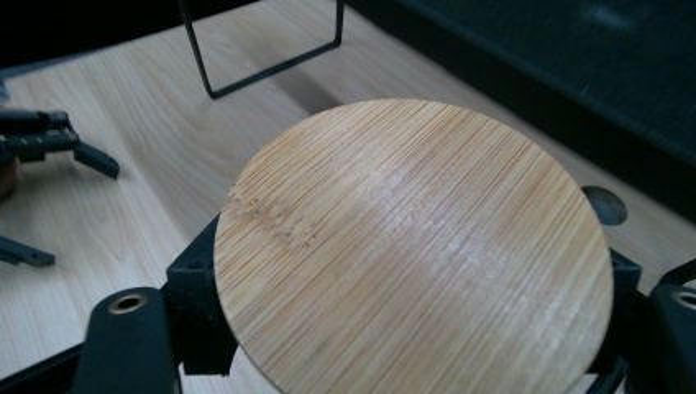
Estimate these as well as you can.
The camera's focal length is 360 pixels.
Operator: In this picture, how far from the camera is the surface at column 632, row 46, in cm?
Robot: 39.2cm
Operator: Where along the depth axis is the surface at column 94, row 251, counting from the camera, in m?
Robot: 0.316m
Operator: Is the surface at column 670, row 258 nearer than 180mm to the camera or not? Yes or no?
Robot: no
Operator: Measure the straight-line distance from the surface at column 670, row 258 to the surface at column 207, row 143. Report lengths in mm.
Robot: 495mm
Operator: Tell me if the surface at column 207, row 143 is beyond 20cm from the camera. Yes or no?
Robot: yes
